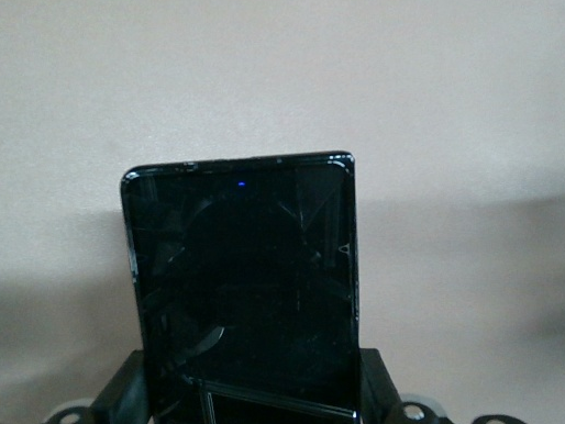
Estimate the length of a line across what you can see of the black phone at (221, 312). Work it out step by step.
Physical size ≈ 7.0 cm
Opposite edges: (139, 318), (357, 303)
Size in pixels = sqrt((357 - 139)^2 + (318 - 303)^2) = 219 px
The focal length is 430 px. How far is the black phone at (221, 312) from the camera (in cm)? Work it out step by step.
Distance = focal length * physical size / size in pixels = 430 * 7.0 / 219 = 13.7 cm
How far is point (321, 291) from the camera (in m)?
0.13
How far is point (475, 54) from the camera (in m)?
0.28
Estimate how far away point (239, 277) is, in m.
0.13
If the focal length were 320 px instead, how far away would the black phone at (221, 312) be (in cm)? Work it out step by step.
Distance = focal length * physical size / size in pixels = 320 * 7.0 / 219 = 10.2 cm
